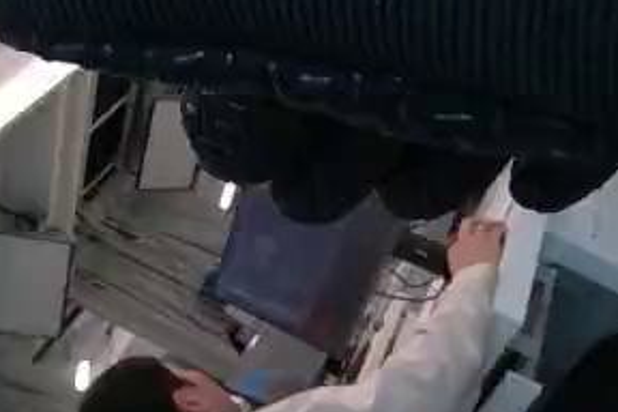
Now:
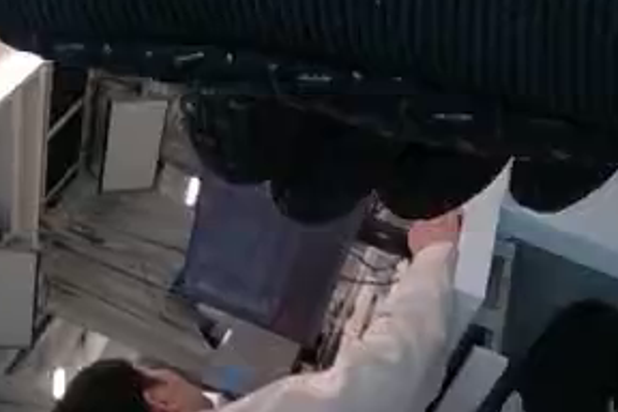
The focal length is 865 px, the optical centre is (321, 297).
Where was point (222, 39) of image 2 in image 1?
on the gripper
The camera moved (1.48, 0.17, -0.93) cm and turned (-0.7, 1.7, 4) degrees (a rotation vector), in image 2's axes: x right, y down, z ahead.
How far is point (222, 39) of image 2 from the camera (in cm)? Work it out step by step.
In image 1: it moves with the camera, so can't triangulate
Estimated depth ≈ 7.9 cm
